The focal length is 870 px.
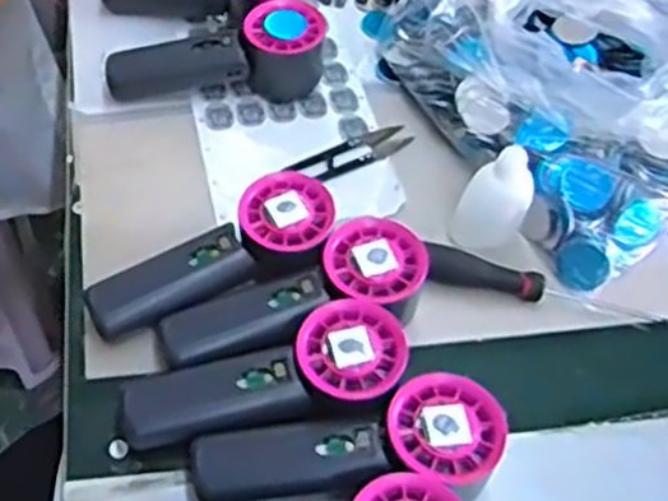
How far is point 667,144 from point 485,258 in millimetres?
132

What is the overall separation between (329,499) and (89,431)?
0.141 m

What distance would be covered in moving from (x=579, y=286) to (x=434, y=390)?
0.495ft

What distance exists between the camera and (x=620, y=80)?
560mm

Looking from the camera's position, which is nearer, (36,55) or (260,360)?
(260,360)

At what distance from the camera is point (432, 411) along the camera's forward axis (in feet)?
1.509

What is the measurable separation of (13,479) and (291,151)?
289 mm

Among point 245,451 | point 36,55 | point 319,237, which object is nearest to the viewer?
point 245,451

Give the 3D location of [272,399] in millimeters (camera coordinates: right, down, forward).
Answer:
(-35, 80, 472)

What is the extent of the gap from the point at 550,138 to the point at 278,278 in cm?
20.6

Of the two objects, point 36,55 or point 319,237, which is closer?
point 319,237

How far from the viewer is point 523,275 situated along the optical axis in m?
0.558

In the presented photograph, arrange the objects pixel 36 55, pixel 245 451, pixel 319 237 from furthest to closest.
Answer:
pixel 36 55, pixel 319 237, pixel 245 451

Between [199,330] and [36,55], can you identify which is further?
[36,55]

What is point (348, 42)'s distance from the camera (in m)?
0.690

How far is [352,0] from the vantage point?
0.714 m

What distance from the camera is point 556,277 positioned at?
577 mm

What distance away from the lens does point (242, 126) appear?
0.624 meters

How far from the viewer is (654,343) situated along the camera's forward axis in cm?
55.3

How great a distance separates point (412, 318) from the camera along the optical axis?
21.45 inches

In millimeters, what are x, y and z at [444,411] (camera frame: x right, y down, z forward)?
(53, 80, 461)

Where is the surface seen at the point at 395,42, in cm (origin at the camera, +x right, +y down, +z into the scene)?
(4.3, -15.6, 66.1)

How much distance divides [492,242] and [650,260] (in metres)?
0.102
